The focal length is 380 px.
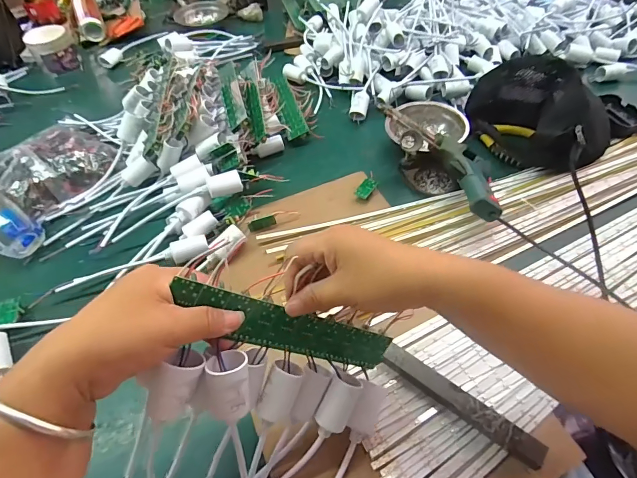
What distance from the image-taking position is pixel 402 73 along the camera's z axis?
735 millimetres

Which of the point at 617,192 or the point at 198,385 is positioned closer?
the point at 198,385

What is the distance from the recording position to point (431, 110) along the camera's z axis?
63.8 centimetres

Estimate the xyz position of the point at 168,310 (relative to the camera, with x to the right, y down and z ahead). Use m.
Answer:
(-0.095, 0.045, 0.252)

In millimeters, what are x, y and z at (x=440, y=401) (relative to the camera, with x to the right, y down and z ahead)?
(120, 158, 369)

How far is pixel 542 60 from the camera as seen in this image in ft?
1.746

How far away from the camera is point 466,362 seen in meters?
0.396

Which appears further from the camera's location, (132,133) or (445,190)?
(132,133)

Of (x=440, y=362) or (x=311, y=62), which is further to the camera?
(x=311, y=62)

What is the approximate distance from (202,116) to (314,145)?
0.179 meters

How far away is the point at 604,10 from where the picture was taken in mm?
779

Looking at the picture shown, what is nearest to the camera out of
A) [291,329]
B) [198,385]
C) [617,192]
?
[198,385]

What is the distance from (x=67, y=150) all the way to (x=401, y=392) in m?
0.596

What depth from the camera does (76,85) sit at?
0.827m

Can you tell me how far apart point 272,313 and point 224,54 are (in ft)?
2.349

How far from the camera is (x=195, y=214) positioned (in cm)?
53.2

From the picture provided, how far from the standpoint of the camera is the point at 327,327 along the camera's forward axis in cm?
32.8

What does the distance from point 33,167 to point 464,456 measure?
0.671m

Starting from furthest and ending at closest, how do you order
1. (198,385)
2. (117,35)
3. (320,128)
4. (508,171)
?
(117,35) > (320,128) > (508,171) > (198,385)

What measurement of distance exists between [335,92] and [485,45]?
0.306 metres

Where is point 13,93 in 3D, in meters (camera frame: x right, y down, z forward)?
(-0.615, -0.295, 0.814)

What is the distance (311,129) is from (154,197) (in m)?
0.274

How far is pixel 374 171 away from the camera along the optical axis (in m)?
0.601
